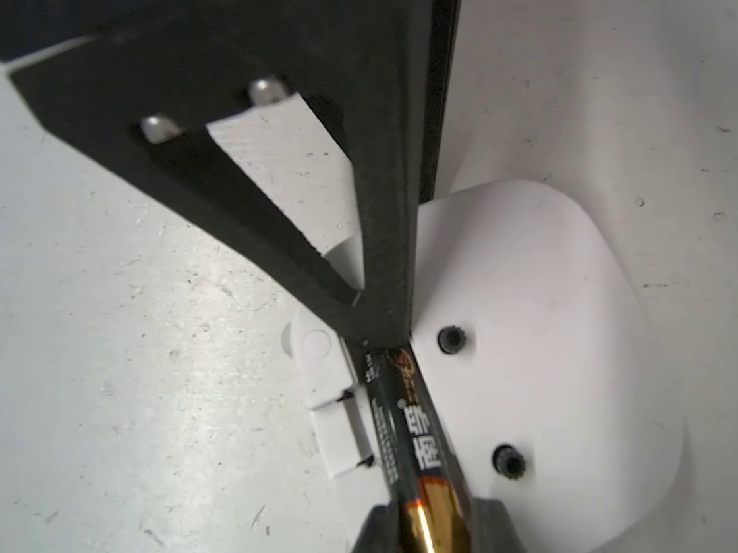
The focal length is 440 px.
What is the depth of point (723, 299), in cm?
15.8
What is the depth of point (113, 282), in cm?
15.4
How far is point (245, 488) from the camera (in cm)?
13.8
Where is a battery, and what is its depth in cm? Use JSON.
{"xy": [408, 438], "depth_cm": 10.3}
